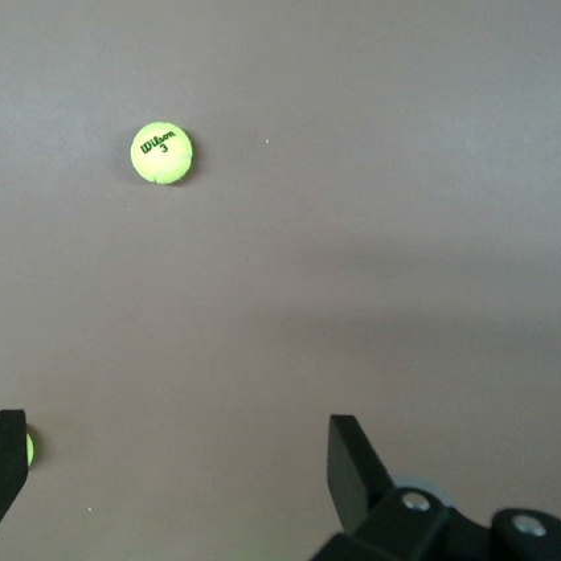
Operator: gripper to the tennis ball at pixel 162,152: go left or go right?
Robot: left
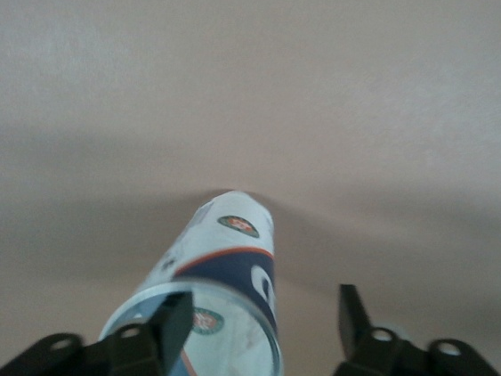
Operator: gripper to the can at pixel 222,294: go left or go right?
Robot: left
